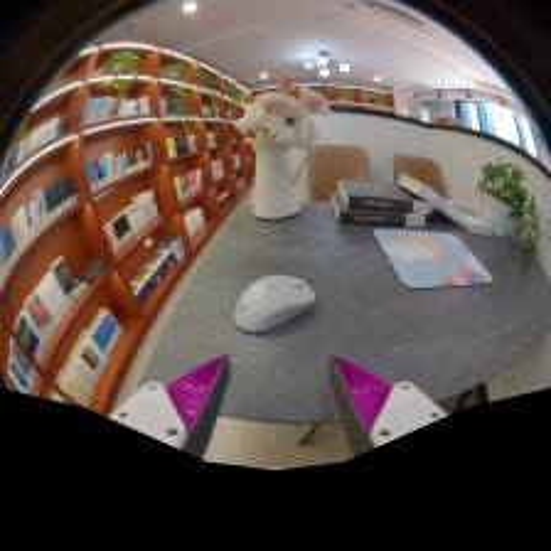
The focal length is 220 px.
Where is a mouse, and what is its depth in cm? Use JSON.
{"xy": [269, 303], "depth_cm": 24.9}
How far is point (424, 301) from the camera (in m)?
0.260
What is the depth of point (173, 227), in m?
1.738
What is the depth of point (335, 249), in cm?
39.3
